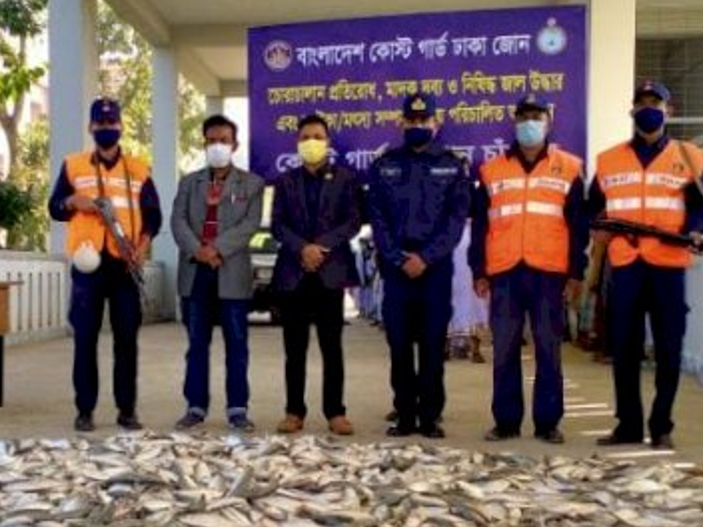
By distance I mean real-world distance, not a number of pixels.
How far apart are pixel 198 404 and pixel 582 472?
2728 mm

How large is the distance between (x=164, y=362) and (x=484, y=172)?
19.7 feet

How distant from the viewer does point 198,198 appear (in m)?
7.77

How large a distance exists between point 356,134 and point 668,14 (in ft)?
42.3

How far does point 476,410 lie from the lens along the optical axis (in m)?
8.99

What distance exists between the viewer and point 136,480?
16.2 feet

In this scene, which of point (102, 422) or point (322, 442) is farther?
point (102, 422)

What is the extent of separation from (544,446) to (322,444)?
4.75 ft

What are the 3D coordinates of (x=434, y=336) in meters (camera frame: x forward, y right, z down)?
(7.50, 0.50, 0.45)

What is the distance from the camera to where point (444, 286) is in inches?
294

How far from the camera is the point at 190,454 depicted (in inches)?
235

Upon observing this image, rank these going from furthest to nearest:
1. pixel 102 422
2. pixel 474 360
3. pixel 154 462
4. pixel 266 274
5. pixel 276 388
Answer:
1. pixel 266 274
2. pixel 474 360
3. pixel 276 388
4. pixel 102 422
5. pixel 154 462

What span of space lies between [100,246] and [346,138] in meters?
5.41

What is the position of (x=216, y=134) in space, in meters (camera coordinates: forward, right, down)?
(7.77, -0.86, -0.82)

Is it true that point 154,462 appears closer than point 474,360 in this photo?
Yes

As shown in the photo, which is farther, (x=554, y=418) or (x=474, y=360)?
(x=474, y=360)

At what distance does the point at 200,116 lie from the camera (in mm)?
36980

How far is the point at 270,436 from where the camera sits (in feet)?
23.1

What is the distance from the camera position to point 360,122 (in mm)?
12461

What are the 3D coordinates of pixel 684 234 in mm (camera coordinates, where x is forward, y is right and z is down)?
(7232, 1873, -156)

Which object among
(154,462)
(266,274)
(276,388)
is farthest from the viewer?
(266,274)

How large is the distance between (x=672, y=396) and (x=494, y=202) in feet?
4.95

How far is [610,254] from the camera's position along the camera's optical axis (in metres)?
7.40
